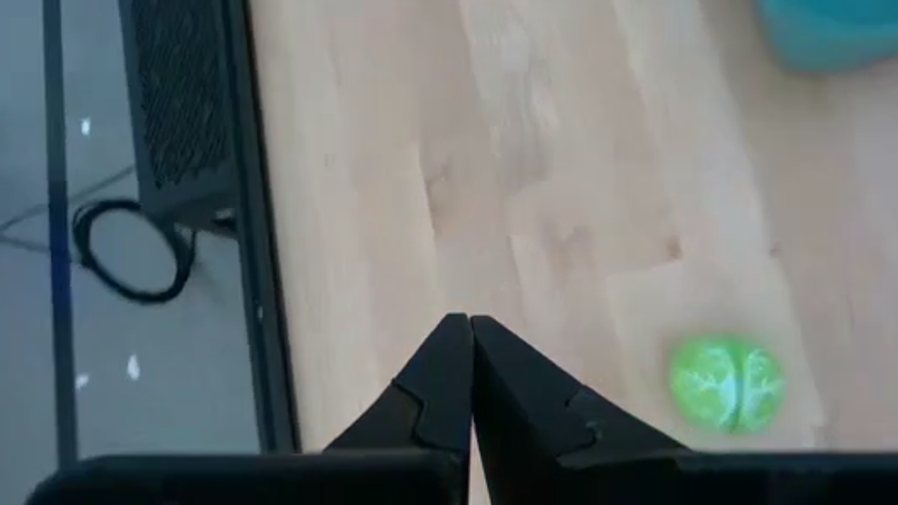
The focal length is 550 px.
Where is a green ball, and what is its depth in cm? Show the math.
Position in the image: (728, 384)
Endpoints: (727, 336), (727, 432)
Apparent size = 432 - 336 = 96 px
Physical size ≈ 4.6 cm
Distance from the camera = focal length * physical size / apparent size = 550 * 4.6 / 96 = 26.4 cm
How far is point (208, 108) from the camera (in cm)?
77.1
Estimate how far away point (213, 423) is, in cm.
137.5
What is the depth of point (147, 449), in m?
1.419
